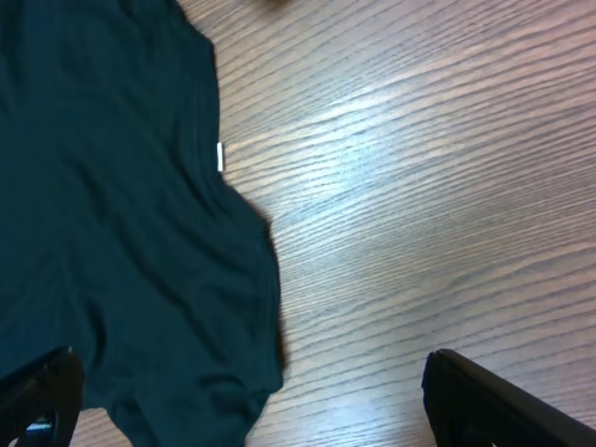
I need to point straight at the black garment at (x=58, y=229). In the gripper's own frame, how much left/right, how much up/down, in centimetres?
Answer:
20.8 cm left, 11.3 cm down.
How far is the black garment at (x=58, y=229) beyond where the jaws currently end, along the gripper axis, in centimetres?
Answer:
31.2 cm.
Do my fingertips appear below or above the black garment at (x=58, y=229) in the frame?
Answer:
Below.
